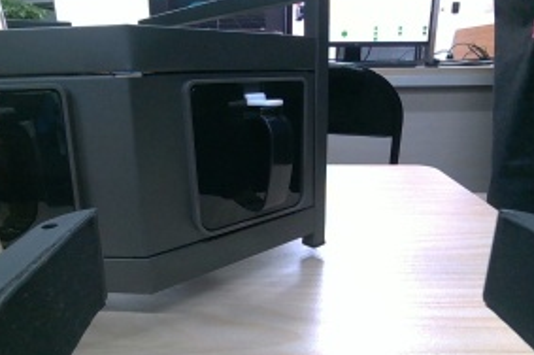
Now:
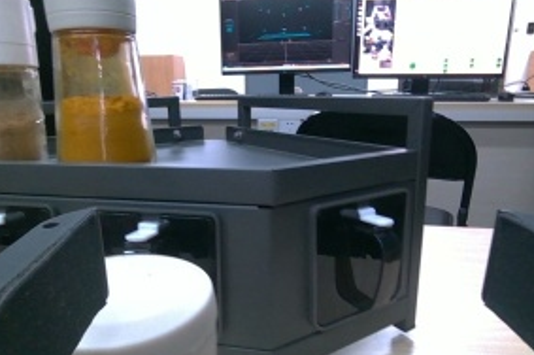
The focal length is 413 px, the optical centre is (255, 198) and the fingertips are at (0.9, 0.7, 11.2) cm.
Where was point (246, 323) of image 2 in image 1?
[111, 226]
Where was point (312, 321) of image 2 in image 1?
[195, 223]
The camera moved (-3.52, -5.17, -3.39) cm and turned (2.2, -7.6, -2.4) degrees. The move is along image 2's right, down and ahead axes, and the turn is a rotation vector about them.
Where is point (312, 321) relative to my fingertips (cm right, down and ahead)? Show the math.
In image 1: (195, 223)
Lens distortion: small
Without the rotation = (195, 223) rotated by (-2.2, 7.6, 2.4) degrees = (249, 237)
Shift in y = 237 − 321 = -84 px
Pixels from centre = 237 − 198 = 39 px
Depth = (focal length × move down − pixels from centre × move ahead) / shift = (413 × (-5.17) − 39 × (-3.39)) / (-84) = (-2135.21 − (-132.21)) / (-84) = -2003 / (-84) = 23.8 cm
Right of the camera = (x − centre x) × depth / focal length = (312 − 255) × 23.8 / 413 = 3.3 cm
Down from the camera = (y − centre y) × depth / focal length = (321 − 198) × 23.8 / 413 = 7.1 cm
From the fingertips = (right, down, depth) − fingertips = (3.3, 7.1, 23.8) − (0.9, 0.7, 11.2) = (2.4, 6.4, 12.6) cm
Would the fingertips close on that exact spot? no
